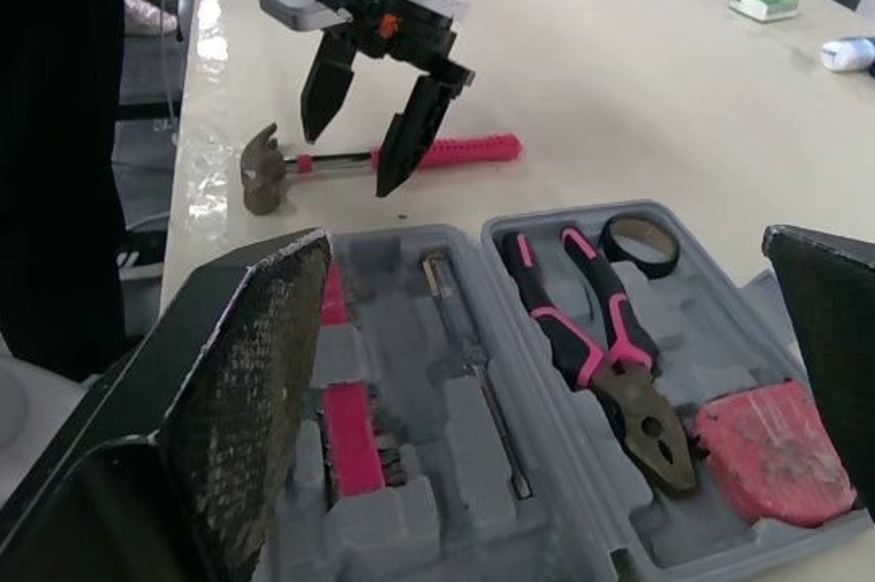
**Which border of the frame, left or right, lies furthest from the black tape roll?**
Left.

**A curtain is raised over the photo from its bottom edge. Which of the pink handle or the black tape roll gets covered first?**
The black tape roll.

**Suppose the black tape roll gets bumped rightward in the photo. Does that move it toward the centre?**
No.

